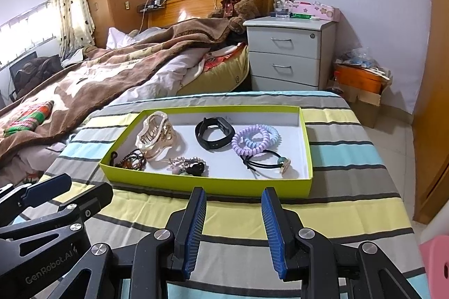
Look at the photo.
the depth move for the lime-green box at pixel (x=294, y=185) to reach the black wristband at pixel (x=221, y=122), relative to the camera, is farther
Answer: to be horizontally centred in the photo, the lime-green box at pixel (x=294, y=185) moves left.
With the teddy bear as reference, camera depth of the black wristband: closer.
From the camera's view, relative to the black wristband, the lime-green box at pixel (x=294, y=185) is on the right.
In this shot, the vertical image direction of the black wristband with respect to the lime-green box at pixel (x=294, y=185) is up.
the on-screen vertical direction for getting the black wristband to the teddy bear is up
